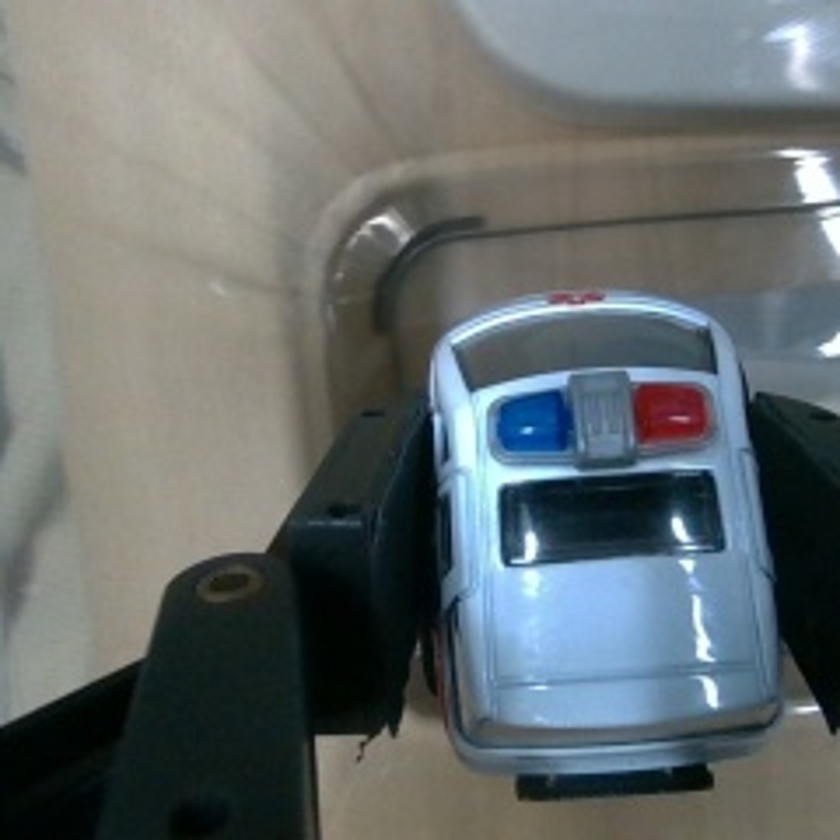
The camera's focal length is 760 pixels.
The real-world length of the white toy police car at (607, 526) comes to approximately 5.9 cm.
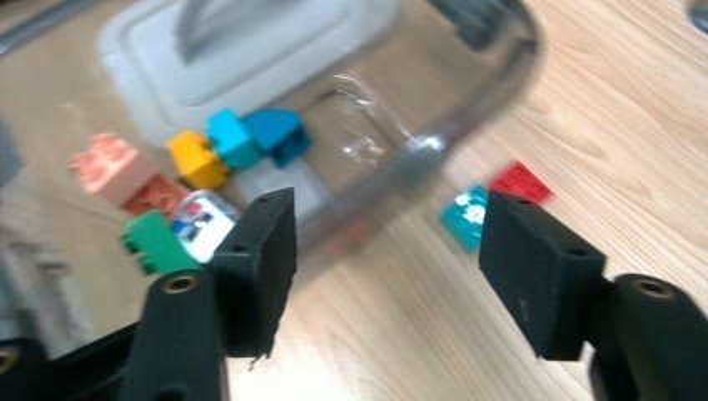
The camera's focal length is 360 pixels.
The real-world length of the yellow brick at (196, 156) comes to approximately 4.2 cm.
